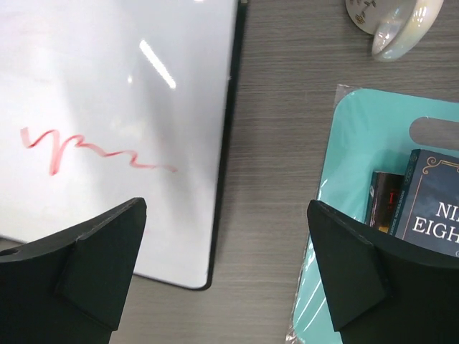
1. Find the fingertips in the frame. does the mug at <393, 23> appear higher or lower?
higher
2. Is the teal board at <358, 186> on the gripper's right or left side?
right
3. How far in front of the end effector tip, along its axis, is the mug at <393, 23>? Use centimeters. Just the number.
18.5
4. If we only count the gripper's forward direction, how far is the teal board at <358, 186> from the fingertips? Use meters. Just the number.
0.105
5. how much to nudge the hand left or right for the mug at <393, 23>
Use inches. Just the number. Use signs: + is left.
-5.9
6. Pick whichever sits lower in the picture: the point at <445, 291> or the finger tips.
the point at <445, 291>
